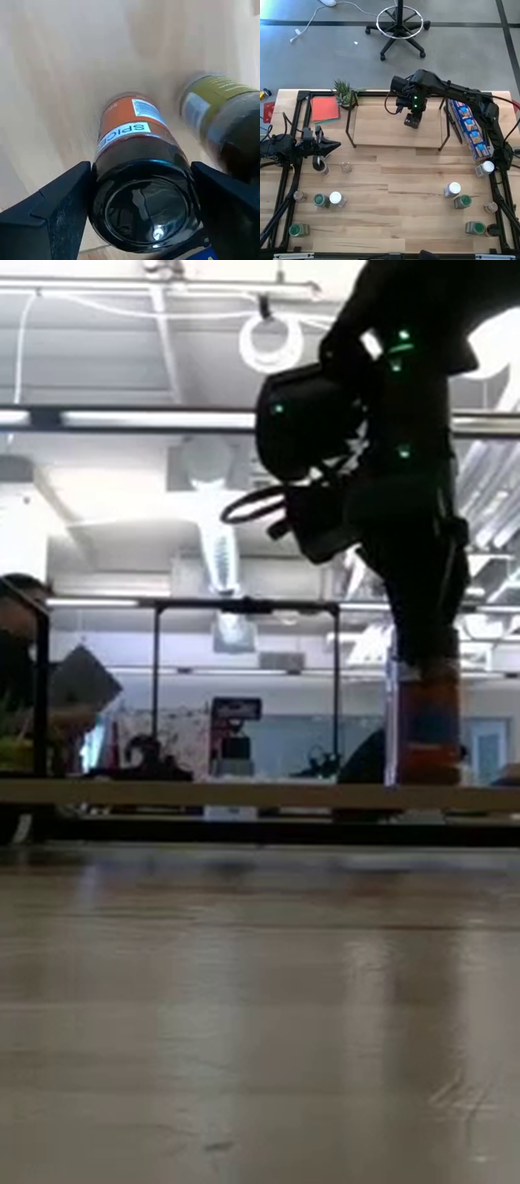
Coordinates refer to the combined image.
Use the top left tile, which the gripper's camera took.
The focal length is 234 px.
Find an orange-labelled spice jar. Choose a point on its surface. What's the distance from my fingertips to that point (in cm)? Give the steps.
Where the fingertips would meet: pixel (142, 170), depth ~ 10.9 cm
Orange-labelled spice jar: pixel (136, 173), depth ~ 8.2 cm
Forward = object depth - fingertip depth = 8.2 - 10.9 = -2.7 cm
Right of the fingertips ~ -0.5 cm
Down from the fingertips ~ -0.4 cm
Total distance = sqrt(forward**2 + right**2 + down**2) = sqrt((-2.7)**2 + (-0.5)**2 + (-0.4)**2) = 2.8 cm
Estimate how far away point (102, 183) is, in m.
0.08
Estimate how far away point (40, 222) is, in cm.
5.6
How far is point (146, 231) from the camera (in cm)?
8.6
